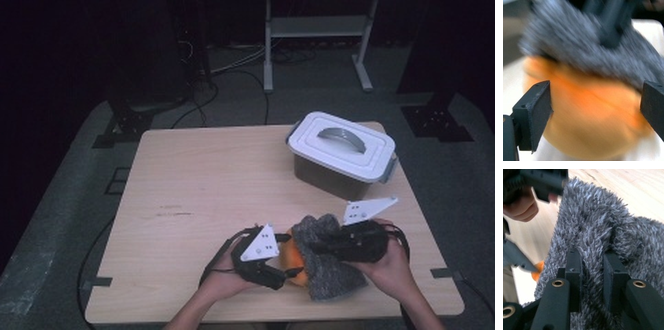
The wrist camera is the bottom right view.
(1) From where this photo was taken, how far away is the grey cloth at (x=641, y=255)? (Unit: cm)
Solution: 9.6 cm
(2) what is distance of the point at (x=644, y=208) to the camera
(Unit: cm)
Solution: 30.0 cm
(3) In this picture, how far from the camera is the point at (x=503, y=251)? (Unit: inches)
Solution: 4.7 in
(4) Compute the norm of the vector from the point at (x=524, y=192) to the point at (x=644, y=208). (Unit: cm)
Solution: 23.2 cm
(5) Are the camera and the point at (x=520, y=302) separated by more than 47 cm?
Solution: No
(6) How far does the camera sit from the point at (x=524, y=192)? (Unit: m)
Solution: 0.170 m
